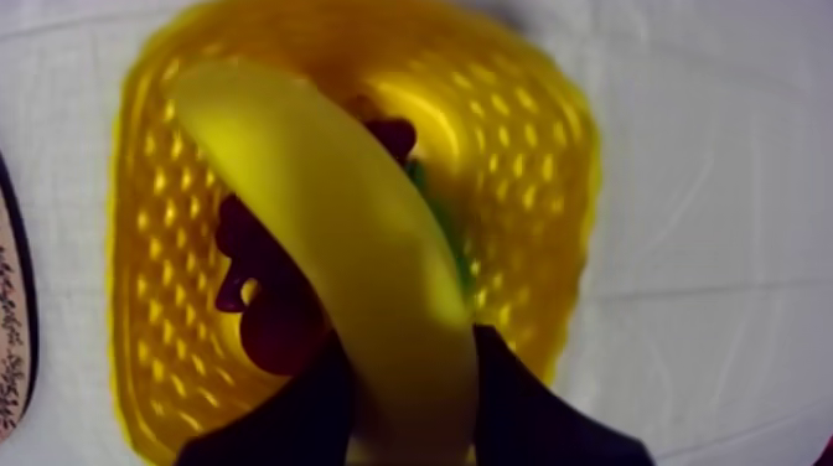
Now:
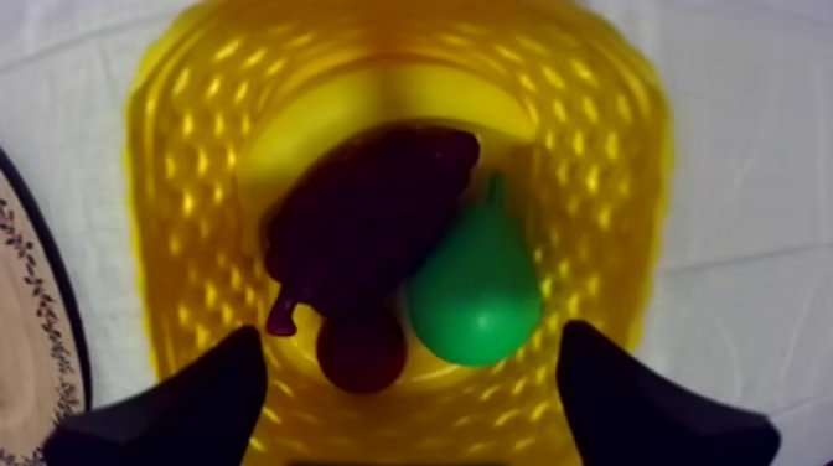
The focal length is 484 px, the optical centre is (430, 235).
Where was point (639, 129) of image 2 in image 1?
[571, 153]
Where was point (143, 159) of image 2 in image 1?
[129, 129]
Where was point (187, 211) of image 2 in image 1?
[158, 190]
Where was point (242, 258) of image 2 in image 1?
[199, 244]
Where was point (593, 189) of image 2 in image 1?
[528, 206]
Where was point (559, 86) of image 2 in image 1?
[504, 112]
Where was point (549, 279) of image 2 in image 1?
[484, 290]
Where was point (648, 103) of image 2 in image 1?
[580, 129]
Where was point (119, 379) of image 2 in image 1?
[65, 356]
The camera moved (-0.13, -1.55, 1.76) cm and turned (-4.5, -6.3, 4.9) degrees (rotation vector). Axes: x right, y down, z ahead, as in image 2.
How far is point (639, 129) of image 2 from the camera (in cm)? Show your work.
Match in image 1: (571, 153)
Lens distortion: too large to triangulate
Depth ≈ 16.2 cm
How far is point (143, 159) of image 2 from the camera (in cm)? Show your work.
Match in image 1: (129, 129)
Lens distortion: too large to triangulate
Depth ≈ 12.9 cm
